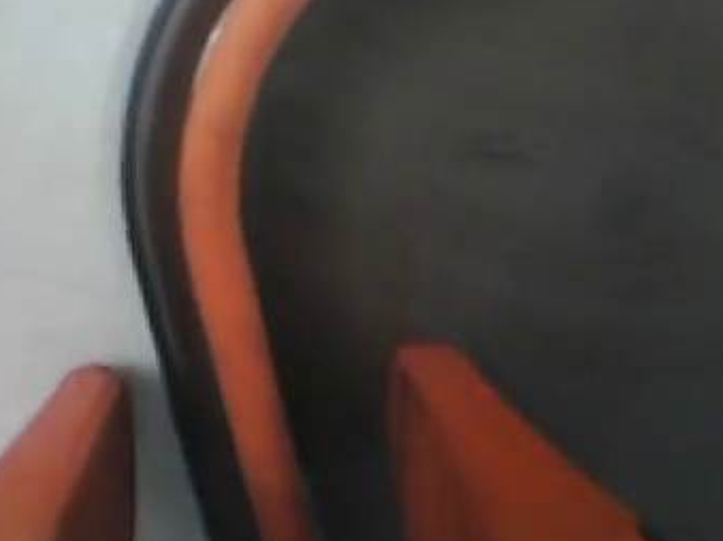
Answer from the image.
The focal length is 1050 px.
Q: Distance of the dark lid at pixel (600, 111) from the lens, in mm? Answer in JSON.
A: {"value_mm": 130}
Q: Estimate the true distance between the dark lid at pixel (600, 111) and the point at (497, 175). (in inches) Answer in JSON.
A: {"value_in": 0.6}
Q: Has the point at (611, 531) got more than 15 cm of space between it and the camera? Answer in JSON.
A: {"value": false}
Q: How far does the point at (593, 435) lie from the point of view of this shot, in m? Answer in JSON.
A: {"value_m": 0.142}
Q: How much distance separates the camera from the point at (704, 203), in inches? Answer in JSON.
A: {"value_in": 5.4}
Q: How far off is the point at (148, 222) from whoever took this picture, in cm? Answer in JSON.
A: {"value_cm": 11.5}
